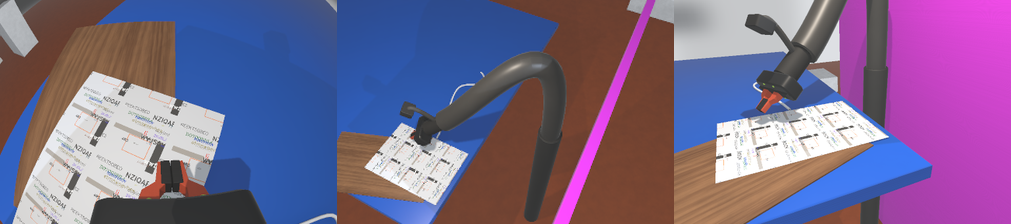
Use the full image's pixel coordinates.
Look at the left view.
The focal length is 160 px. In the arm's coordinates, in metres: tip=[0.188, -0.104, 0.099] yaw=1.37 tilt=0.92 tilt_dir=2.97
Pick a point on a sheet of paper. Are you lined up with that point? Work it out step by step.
Sheet of paper: at (104, 164)
Going straight down, the gripper lands at: (169, 168)
Error right in the picture ~ -0.076 m
Error up in the picture ~ 0.006 m
Picture right, in the arm's axes = (cos(yaw), sin(yaw)) = (cos(1.37), sin(1.37)) = (0.199, 0.980)
Picture up, in the arm's axes = (-sin(yaw), cos(yaw)) = (-0.980, 0.199)
Move = error right * picture right + error up * picture up = -0.076 * (0.199, 0.980) + 0.006 * (-0.980, 0.199) = (-0.021, -0.073) m
Target = tip + move = (0.188, -0.104) + (-0.021, -0.073) = (0.167, -0.177) m
Distance to move = sqrt((-0.021)**2 + (-0.073)**2) = 0.076 m
Lined up (within 0.02 m)? 0.076 >= 0.02, so no
